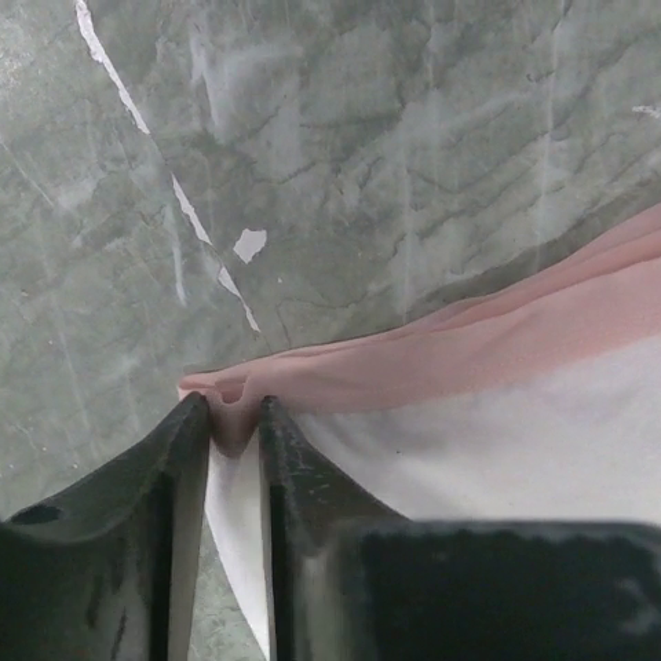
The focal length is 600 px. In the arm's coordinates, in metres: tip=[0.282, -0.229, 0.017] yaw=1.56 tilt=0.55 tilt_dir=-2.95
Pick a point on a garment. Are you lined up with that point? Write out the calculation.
Garment: at (617, 393)
Where the gripper would land: (233, 403)
Error right in the image ≈ 0.087 m
Error up in the image ≈ 0.012 m
Image right, in the arm's axes = (cos(yaw), sin(yaw)) = (cos(1.56), sin(1.56)) = (0.011, 1.000)
Image up, in the arm's axes = (-sin(yaw), cos(yaw)) = (-1.000, 0.011)
Move = error right × image right + error up × image up = 0.087 × (0.011, 1.000) + 0.012 × (-1.000, 0.011) = (-0.011, 0.087) m
Goal = tip + move = (0.282, -0.229) + (-0.011, 0.087) = (0.271, -0.142) m
Distance to move = √((-0.011)² + 0.087²) = 0.088 m
Lined up (within 0.02 m)? 0.088 ≥ 0.02, so no
